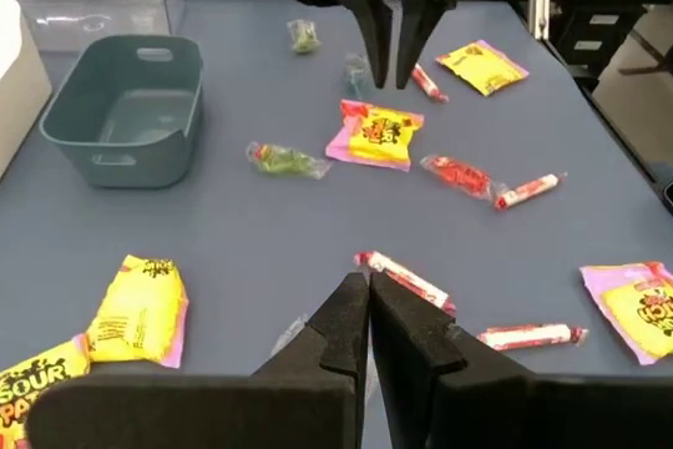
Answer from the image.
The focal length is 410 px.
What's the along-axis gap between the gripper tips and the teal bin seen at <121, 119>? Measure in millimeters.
306 millimeters forward.
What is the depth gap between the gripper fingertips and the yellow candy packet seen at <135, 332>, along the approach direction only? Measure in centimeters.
The yellow candy packet seen at <135, 332>: 11.5 centimeters.
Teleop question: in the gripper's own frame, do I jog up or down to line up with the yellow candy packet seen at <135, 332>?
It's down in the gripper's frame.
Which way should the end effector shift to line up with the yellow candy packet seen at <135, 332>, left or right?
That's left.
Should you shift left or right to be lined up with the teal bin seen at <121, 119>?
Left, that's it.
